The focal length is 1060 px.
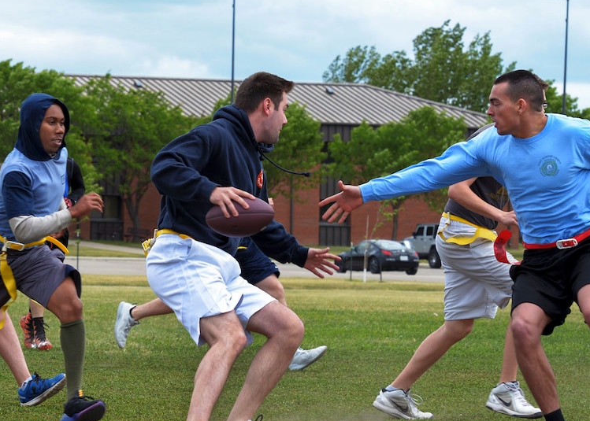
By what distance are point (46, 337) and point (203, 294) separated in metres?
6.34

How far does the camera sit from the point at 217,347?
17.7 ft

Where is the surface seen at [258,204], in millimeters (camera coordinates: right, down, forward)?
(-187, -28, 5475)

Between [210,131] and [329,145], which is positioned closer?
[210,131]

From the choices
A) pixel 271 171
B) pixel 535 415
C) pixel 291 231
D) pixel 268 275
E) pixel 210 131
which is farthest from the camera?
pixel 291 231

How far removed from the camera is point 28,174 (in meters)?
6.05

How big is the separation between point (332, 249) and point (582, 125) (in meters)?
59.0

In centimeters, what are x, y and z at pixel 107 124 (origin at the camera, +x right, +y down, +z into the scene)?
(-1068, -489, 6037)

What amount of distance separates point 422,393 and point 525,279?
8.16 ft

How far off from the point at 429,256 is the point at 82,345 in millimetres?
44336

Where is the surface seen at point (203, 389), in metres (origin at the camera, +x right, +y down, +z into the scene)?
(-0.45, 0.89, 5.29)

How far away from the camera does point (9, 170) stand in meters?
5.98

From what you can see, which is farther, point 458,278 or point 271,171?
point 271,171

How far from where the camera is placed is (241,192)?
535 centimetres

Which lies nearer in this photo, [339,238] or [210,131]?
[210,131]

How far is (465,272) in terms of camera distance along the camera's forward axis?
754 centimetres

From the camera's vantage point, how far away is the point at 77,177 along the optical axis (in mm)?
7234

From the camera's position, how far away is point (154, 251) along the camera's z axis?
560cm

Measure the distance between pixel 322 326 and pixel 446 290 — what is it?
5730 mm

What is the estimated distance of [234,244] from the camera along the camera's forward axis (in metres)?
5.82

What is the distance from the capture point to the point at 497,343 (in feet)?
38.3

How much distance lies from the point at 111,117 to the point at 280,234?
5550cm

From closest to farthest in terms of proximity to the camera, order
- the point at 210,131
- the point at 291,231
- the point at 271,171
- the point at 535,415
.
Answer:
the point at 210,131, the point at 535,415, the point at 271,171, the point at 291,231
